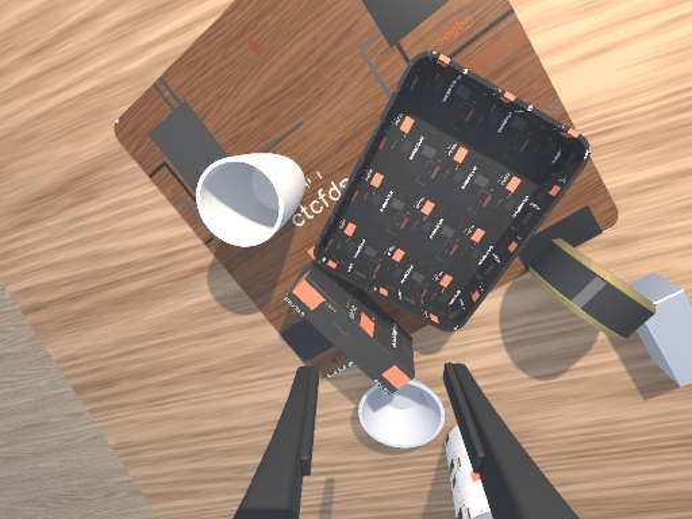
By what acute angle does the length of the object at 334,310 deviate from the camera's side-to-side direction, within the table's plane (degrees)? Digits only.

45

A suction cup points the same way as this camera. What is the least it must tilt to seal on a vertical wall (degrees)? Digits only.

68

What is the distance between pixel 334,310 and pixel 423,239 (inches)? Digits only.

4

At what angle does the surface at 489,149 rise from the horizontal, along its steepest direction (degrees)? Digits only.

0

